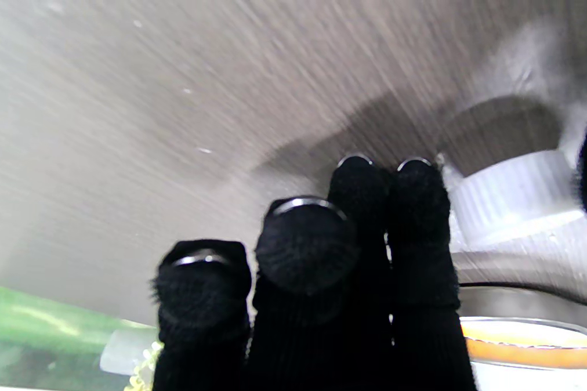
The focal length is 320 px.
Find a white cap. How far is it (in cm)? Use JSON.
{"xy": [512, 198], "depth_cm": 8.4}
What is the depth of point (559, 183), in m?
0.081
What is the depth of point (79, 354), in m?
0.327
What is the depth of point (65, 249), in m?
0.183
